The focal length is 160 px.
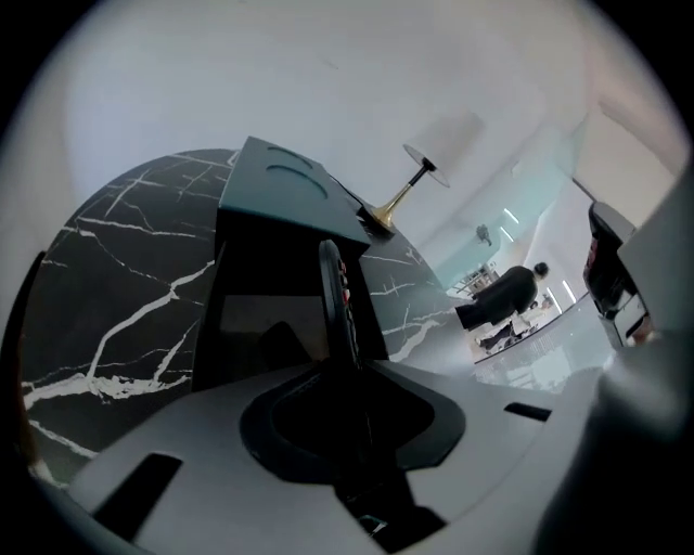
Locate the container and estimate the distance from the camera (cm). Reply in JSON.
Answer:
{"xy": [275, 191], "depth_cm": 14.2}

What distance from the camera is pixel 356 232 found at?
17.9 centimetres

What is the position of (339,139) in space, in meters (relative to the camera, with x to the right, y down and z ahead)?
(-0.021, -0.420, 0.408)

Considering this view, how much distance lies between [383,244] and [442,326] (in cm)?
24.4

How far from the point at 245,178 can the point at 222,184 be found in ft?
0.451

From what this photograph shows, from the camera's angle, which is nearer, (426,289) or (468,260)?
(426,289)

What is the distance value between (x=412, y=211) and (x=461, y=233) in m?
0.447

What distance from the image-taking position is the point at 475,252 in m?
1.070

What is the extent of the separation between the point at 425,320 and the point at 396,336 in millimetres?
115

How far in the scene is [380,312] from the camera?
232mm

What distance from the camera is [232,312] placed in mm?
128

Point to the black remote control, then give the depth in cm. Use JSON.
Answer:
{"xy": [331, 291], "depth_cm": 8.2}

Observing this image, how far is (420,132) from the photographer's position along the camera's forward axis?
427mm

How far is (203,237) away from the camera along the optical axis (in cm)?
14.3

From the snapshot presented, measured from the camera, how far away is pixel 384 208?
1.439 ft

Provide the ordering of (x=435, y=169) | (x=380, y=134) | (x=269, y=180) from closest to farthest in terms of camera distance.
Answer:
(x=269, y=180) < (x=435, y=169) < (x=380, y=134)

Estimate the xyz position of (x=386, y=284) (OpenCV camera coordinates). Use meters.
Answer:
(0.072, 0.012, 0.290)

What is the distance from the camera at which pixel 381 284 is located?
0.917 feet
